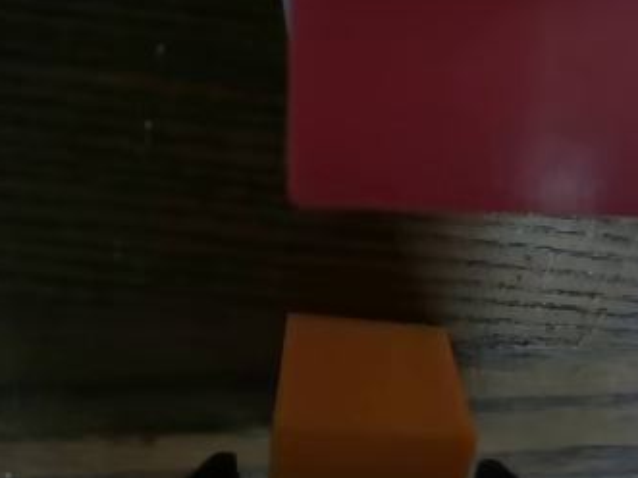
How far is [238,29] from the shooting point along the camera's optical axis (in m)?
0.082

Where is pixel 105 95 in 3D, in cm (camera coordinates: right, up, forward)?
(-2.8, 1.9, 8.6)

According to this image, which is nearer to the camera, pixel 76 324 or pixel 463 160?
pixel 463 160

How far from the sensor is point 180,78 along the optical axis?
3.33 inches

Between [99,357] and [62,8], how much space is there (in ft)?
0.172

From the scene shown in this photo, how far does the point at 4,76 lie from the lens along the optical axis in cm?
8.5

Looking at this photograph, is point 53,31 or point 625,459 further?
point 625,459

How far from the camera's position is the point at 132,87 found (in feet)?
0.280

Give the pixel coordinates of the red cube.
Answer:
(527, 60)

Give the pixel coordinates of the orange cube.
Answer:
(365, 442)

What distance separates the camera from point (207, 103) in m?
0.086

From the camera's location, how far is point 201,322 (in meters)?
0.099

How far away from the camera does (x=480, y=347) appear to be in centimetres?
10.0

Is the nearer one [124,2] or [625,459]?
[124,2]

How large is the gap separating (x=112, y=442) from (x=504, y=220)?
76 mm

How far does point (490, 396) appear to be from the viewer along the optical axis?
10.4cm

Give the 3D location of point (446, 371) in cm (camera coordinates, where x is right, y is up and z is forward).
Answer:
(1.8, -1.9, 8.9)

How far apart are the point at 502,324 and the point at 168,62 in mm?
63
